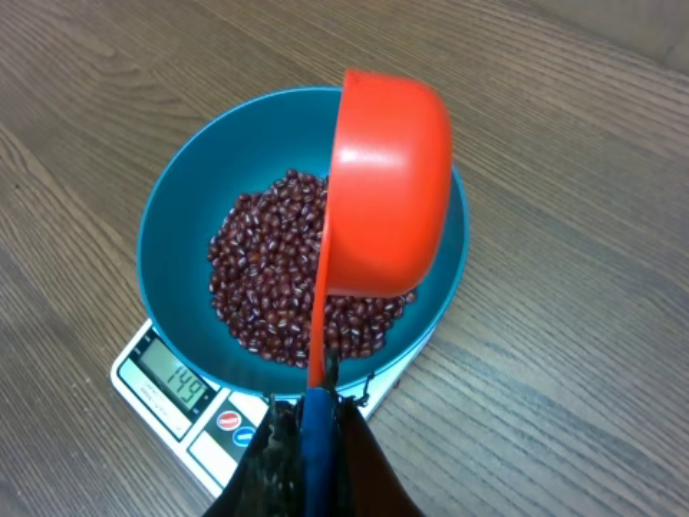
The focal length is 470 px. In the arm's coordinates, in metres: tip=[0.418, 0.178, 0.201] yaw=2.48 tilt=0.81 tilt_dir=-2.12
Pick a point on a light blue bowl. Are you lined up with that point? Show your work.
Light blue bowl: at (269, 137)
Where the gripper would land if it went straight down: (369, 437)
Offset right in the image ~ -0.054 m
Offset up in the image ~ 0.168 m
Image right, in the arm's axes = (cos(yaw), sin(yaw)) = (cos(2.48), sin(2.48)) = (-0.789, 0.614)
Image up, in the arm's axes = (-sin(yaw), cos(yaw)) = (-0.614, -0.789)
Move = offset right * image right + offset up * image up = -0.054 * (-0.789, 0.614) + 0.168 * (-0.614, -0.789) = (-0.061, -0.166) m
New position = tip + move = (0.418, 0.178) + (-0.061, -0.166) = (0.357, 0.012) m
Length of the move = sqrt((-0.061)**2 + (-0.166)**2) = 0.177 m
Lined up (within 0.02 m)? 0.177 >= 0.02, so no
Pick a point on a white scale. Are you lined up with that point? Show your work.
White scale: at (203, 417)
Where the gripper would land if it went straight down: (369, 437)
Offset right in the image ~ -0.103 m
Offset up in the image ~ 0.011 m
Image right, in the arm's axes = (cos(yaw), sin(yaw)) = (cos(2.48), sin(2.48)) = (-0.789, 0.614)
Image up, in the arm's axes = (-sin(yaw), cos(yaw)) = (-0.614, -0.789)
Move = offset right * image right + offset up * image up = -0.103 * (-0.789, 0.614) + 0.011 * (-0.614, -0.789) = (0.075, -0.072) m
New position = tip + move = (0.418, 0.178) + (0.075, -0.072) = (0.493, 0.106) m
Length of the move = sqrt(0.075**2 + (-0.072)**2) = 0.104 m
Lined up (within 0.02 m)? 0.104 >= 0.02, so no
